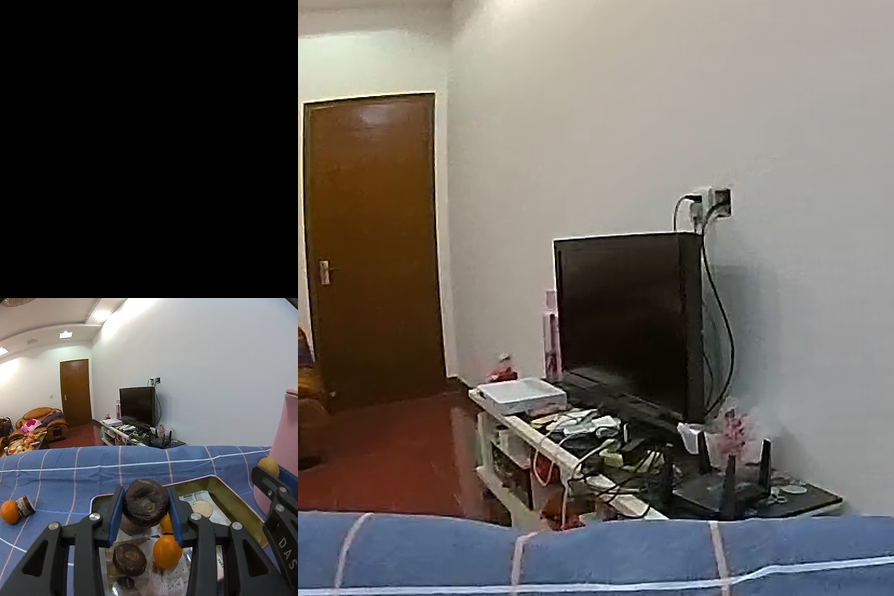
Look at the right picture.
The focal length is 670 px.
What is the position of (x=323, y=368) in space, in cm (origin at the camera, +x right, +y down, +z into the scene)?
(-179.7, 36.5, 411.7)

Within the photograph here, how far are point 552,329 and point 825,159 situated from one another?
52.83 inches

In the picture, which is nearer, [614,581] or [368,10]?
[614,581]

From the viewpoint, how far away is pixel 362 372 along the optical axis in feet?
13.935

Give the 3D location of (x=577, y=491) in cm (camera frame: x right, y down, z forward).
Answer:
(-4.9, 45.8, 153.8)

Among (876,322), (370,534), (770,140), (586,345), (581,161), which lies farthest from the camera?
(581,161)

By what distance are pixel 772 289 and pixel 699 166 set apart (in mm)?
441

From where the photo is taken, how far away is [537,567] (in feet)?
0.879

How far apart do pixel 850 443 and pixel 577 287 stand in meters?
1.038

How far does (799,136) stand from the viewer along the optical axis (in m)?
1.374

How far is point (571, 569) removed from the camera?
266 millimetres

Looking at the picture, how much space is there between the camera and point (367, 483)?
285.3cm

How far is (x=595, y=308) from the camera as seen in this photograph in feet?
6.408

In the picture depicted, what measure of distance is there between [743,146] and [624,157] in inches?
24.43

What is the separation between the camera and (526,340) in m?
3.067

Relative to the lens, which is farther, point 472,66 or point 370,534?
point 472,66

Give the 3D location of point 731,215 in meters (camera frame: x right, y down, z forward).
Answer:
(0.322, -0.210, 1.608)

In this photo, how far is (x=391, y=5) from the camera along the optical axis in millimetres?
4246

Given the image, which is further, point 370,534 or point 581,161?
point 581,161

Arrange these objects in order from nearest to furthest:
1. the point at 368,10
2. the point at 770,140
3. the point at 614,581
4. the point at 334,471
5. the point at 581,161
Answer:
the point at 614,581 < the point at 770,140 < the point at 581,161 < the point at 334,471 < the point at 368,10

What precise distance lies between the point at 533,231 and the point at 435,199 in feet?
5.868

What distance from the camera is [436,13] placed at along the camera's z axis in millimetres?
4388

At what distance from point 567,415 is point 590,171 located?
2.940 feet
